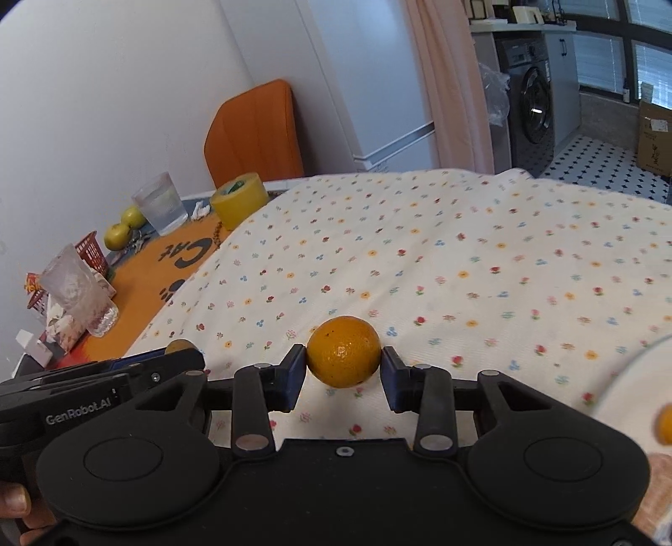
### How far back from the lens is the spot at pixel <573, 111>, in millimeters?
Maybe 1564 mm.

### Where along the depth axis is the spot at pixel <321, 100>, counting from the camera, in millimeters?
The camera is 793 mm from the spot at pixel <321, 100>.

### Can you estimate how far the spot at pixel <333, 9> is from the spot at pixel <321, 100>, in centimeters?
Close to 28.1 cm.

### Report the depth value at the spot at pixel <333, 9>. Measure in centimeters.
It's 59.3 cm away.

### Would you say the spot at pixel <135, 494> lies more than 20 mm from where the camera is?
yes

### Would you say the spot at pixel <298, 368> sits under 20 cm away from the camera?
yes

